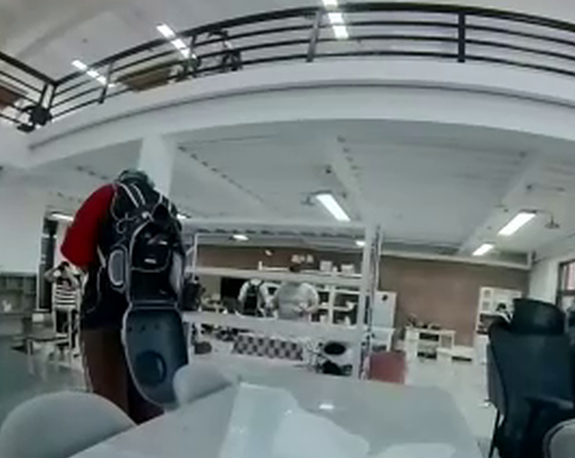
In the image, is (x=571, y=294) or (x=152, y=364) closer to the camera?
(x=152, y=364)

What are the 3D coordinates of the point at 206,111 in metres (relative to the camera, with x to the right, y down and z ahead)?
(-0.721, -1.045, 3.026)

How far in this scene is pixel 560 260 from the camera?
4167 millimetres

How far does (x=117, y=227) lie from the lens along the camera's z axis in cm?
142.7

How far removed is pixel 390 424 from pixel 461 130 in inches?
91.29

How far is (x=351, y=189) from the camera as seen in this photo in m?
4.22

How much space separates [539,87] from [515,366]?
6.715ft

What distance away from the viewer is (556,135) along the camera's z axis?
1921 millimetres

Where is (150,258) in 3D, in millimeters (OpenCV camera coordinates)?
(-593, 105, 1434)

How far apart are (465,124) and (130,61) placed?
3866 millimetres

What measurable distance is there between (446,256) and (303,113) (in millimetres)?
3540

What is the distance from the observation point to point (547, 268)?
427.0 centimetres

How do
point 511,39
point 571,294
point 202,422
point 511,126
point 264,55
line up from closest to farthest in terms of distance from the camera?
point 202,422, point 511,126, point 511,39, point 264,55, point 571,294

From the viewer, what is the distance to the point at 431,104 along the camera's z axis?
7.517 ft

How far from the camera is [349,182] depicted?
4.10 m

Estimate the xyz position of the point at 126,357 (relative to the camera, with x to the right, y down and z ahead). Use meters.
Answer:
(-0.685, 0.486, 1.266)

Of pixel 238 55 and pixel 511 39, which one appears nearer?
pixel 511 39

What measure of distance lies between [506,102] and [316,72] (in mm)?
1427

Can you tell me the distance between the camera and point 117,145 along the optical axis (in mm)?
3483

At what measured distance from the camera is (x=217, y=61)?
352.2cm

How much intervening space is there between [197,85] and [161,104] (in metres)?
0.41

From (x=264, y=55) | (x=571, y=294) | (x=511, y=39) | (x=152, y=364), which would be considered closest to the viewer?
(x=152, y=364)

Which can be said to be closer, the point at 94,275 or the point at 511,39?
the point at 94,275
